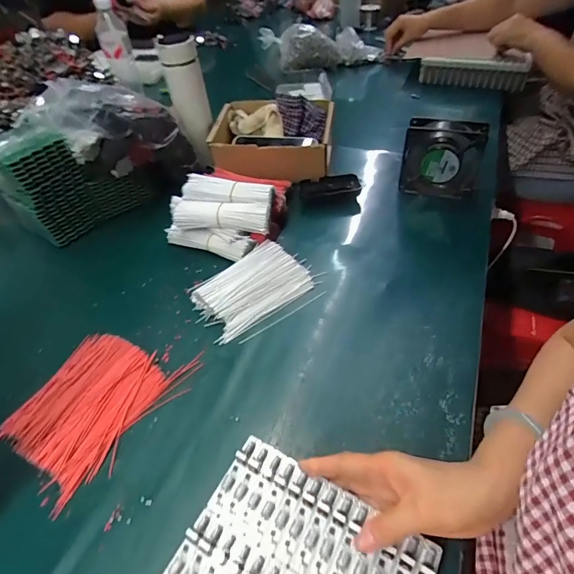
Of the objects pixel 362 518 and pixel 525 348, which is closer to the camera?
pixel 362 518

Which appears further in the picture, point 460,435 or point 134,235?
point 134,235

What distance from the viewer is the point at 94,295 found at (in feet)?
1.92

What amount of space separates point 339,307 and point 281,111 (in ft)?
1.48

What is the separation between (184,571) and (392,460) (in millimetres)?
200

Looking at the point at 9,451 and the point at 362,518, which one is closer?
the point at 362,518

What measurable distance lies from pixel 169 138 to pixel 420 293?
0.50 meters

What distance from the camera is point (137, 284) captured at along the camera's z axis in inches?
23.28

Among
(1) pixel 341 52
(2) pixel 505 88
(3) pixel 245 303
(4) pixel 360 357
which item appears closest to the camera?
(4) pixel 360 357

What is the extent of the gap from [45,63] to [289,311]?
28.44 inches

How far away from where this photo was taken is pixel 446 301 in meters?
0.52

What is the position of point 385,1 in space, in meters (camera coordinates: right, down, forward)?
(0.362, -1.048, 1.417)

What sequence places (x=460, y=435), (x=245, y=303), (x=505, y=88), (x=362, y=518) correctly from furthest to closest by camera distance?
(x=505, y=88) → (x=245, y=303) → (x=460, y=435) → (x=362, y=518)

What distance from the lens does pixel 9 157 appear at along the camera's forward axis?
0.56 metres

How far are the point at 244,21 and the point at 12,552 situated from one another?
7.800ft

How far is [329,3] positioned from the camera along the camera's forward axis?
1.72 metres

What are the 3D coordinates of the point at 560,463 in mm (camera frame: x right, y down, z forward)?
(181, 117, 256)

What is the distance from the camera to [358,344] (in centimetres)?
49.0

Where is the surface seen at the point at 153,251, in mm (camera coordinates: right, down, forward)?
(-223, -60, 642)

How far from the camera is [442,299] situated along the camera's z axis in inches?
20.77

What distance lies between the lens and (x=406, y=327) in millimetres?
496

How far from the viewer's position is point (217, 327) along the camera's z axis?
20.18 inches

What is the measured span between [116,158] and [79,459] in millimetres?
475
